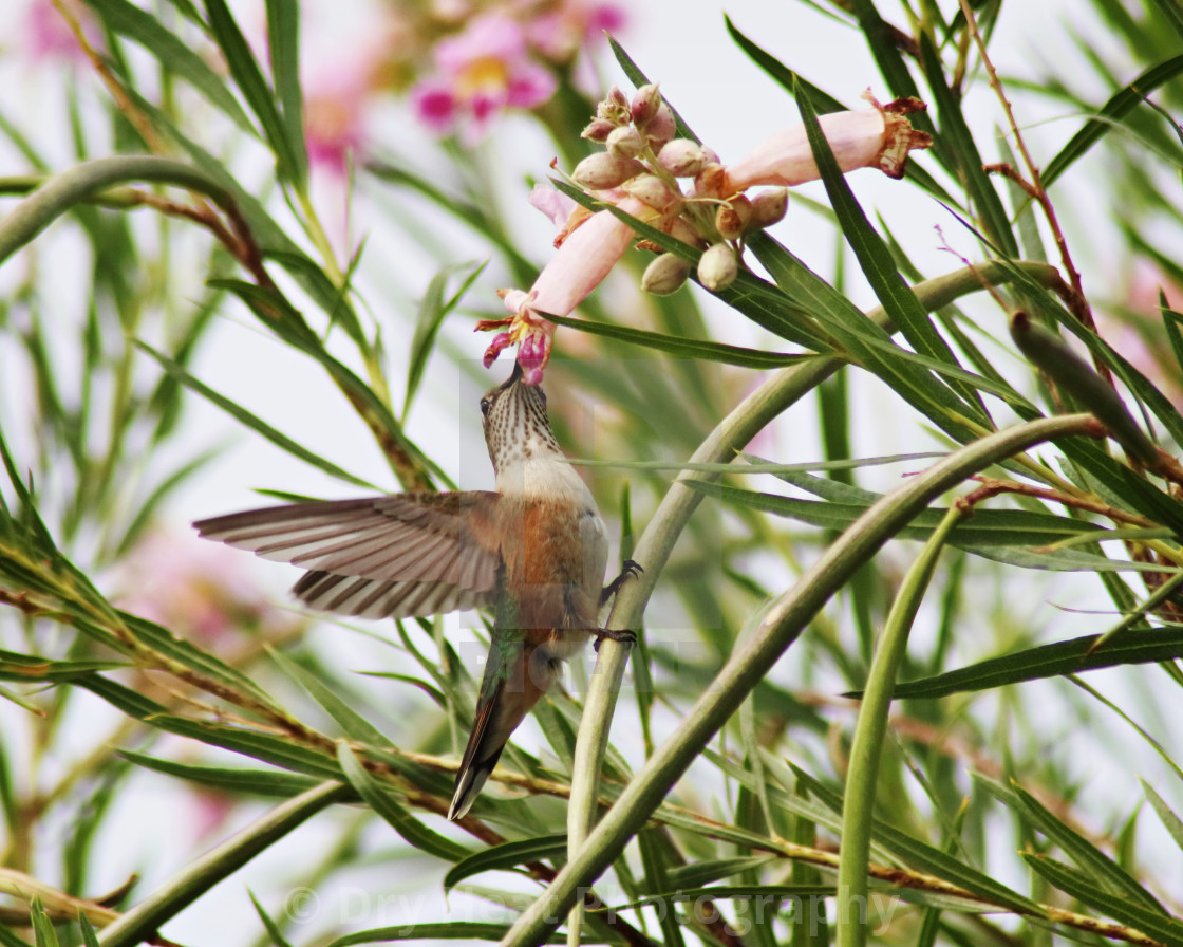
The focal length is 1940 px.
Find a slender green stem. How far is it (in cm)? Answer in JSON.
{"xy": [690, 500], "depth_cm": 28.5}
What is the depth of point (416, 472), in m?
0.406
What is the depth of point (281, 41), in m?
0.406
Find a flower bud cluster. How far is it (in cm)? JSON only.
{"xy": [679, 203], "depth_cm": 28.1}
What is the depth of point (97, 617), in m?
0.366
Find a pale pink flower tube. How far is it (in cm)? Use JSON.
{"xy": [845, 142], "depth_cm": 29.5}
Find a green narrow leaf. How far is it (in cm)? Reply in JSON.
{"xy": [883, 263], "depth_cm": 27.6}
